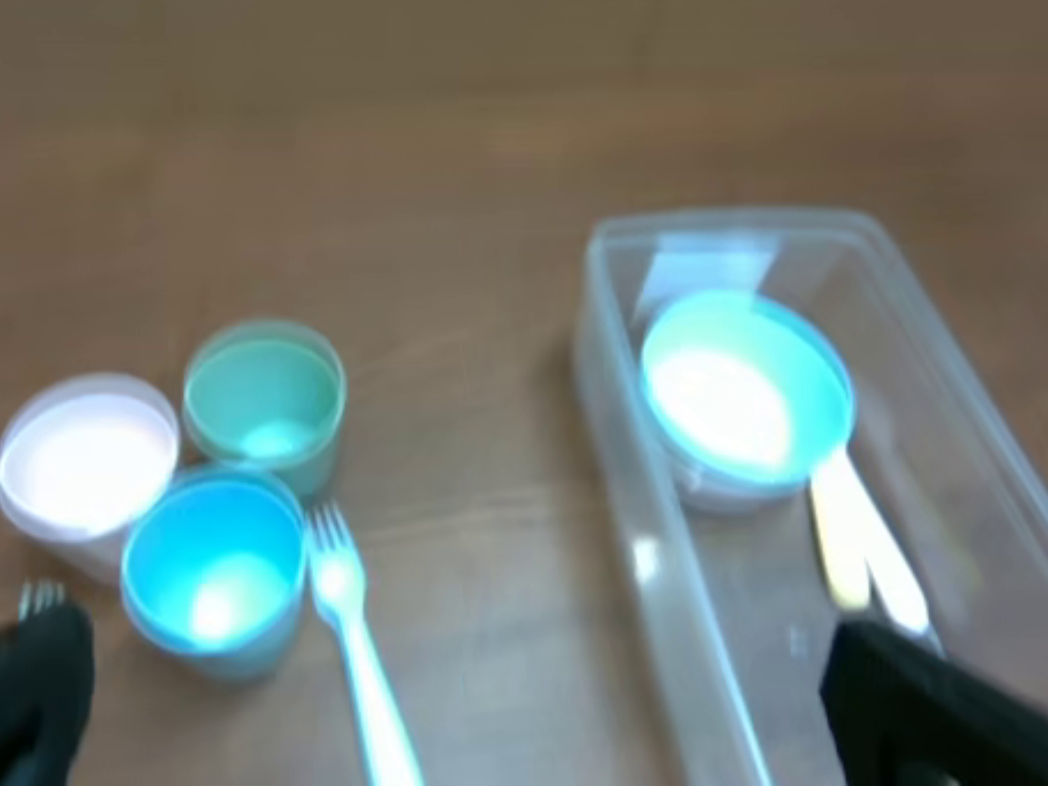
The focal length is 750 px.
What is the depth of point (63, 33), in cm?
50.3
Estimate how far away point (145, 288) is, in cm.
51.1
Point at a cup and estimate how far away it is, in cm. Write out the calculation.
Pixel: (217, 543)
Opposite edges: (123, 561), (303, 583)
Apparent size = √((303 - 123)² + (583 - 561)²) = 181 px
Real size ≈ 8.6 cm
Depth = focal length · real size / apparent size = 750 · 8.6 / 181 = 35.6 cm
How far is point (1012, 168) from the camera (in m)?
0.699
